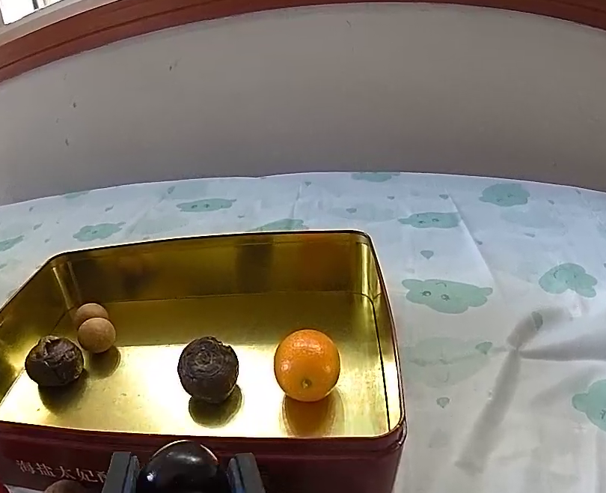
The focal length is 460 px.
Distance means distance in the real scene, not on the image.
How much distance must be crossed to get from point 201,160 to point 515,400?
23.65 inches

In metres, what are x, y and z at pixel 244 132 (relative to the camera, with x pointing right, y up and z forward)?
(-0.081, 0.175, 0.685)

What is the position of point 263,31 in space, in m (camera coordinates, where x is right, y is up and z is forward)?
(-0.038, 0.311, 0.615)

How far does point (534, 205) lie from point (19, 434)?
0.517 m

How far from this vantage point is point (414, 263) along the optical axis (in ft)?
1.211

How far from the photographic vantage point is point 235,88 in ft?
2.158

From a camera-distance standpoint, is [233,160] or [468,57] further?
[233,160]

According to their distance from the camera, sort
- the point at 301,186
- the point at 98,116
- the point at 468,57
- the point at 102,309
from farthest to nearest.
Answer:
the point at 98,116, the point at 468,57, the point at 301,186, the point at 102,309

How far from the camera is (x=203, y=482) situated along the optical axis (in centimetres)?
9.8

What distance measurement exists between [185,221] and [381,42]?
1.229 ft

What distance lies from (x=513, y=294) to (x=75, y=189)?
0.739 metres

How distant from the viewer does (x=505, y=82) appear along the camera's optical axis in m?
0.584

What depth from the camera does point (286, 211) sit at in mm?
479

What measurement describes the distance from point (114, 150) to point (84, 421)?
1.973ft

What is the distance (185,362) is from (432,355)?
0.146 metres

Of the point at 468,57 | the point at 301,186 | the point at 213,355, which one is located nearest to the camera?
the point at 213,355

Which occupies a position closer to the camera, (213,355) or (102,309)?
(213,355)

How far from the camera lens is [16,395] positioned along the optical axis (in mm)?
245

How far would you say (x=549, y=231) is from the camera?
420 mm

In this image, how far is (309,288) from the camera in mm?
328

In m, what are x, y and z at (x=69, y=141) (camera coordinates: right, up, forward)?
(-0.396, 0.205, 0.732)

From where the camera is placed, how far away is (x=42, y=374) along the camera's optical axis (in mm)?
240
